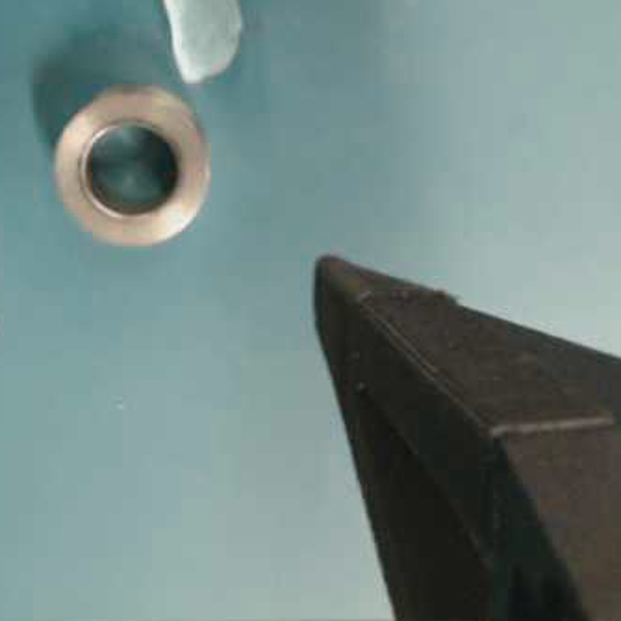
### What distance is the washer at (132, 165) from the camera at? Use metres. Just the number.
0.192

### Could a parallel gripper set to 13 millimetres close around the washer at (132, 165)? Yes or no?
No

